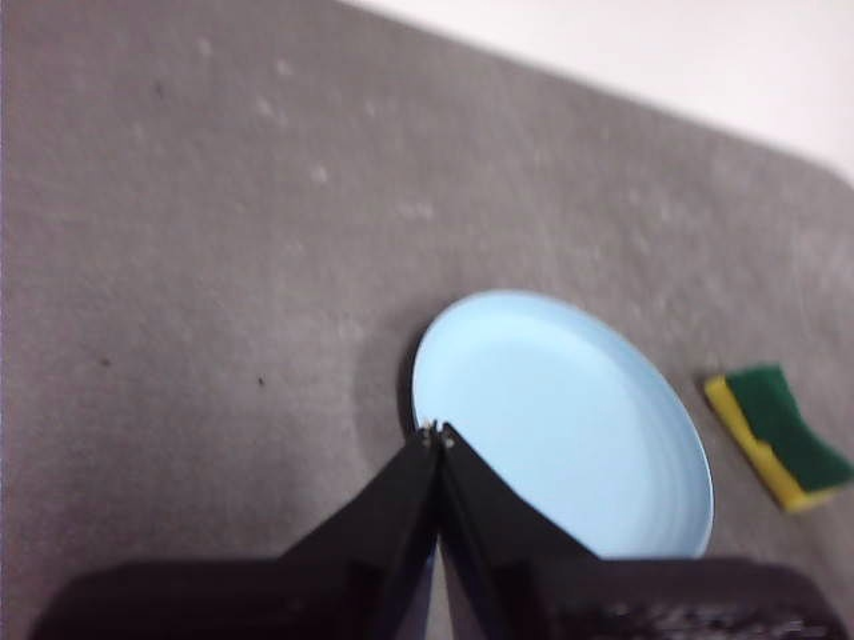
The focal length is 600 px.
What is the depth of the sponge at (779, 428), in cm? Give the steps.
True span ≈ 4.8 cm
Edges: (746, 454), (800, 414)
Span in pixels = √((800 − 746)² + (454 − 414)²) = 67 px
Depth = focal length × true span ÷ span in pixels = 600 × 4.8 ÷ 67 = 43.0 cm
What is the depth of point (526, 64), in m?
0.77
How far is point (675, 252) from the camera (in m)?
0.61
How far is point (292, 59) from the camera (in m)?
0.54
